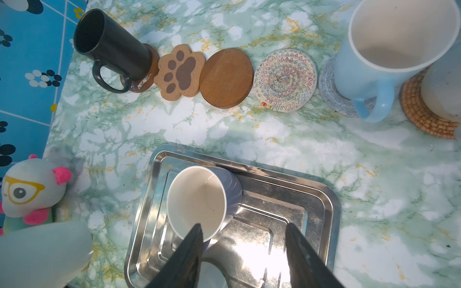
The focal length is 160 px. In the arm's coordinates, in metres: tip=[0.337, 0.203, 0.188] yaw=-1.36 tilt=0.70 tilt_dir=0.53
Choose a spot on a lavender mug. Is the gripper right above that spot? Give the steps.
Lavender mug: at (197, 201)
Going straight down, the gripper lands at: (267, 196)
Offset right in the picture ≈ -0.113 m
Offset up in the picture ≈ -0.010 m
Picture right, in the arm's axes = (cos(yaw), sin(yaw)) = (cos(-1.36), sin(-1.36)) = (0.209, -0.978)
Picture up, in the arm's axes = (-sin(yaw), cos(yaw)) = (0.978, 0.209)
Move = offset right * picture right + offset up * picture up = -0.113 * (0.209, -0.978) + (-0.010) * (0.978, 0.209) = (-0.033, 0.108) m
New position = tip + move = (0.337, 0.203) + (-0.033, 0.108) = (0.304, 0.311) m
Length of the move = sqrt((-0.033)^2 + 0.108^2) = 0.113 m
Lined up (within 0.02 m)? 0.113 >= 0.02, so no
